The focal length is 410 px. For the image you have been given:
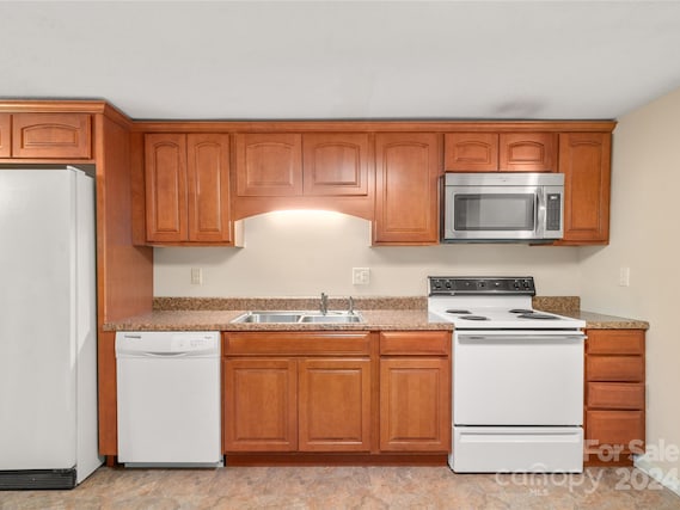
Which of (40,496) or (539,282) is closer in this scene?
(40,496)

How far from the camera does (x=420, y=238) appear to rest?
285cm

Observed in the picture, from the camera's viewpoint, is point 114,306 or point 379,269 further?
point 379,269

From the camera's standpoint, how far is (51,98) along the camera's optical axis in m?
2.32

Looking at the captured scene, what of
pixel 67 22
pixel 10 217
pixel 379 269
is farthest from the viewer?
pixel 379 269

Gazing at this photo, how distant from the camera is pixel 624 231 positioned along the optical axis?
2775 millimetres

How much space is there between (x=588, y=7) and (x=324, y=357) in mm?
2066

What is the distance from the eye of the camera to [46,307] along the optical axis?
2.18 m

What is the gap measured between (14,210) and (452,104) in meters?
2.54

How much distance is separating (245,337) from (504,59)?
2014 millimetres

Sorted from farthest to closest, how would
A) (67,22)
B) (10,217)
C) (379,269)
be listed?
(379,269)
(10,217)
(67,22)

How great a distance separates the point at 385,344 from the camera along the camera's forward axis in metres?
2.51

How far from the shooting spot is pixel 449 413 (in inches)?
99.6

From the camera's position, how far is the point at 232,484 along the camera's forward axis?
7.64 feet

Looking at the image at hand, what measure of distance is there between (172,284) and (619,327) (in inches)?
118

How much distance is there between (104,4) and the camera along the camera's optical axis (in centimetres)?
150

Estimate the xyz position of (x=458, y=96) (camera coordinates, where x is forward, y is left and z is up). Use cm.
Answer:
(241, -68, 91)

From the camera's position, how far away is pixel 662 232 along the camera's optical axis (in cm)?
246

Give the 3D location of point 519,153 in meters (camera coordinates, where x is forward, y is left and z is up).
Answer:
(2.86, -1.21, 0.69)

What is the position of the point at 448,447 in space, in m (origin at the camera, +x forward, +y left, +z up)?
(2.53, -0.65, -1.16)

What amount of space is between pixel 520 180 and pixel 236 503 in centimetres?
259

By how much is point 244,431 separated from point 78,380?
98 centimetres
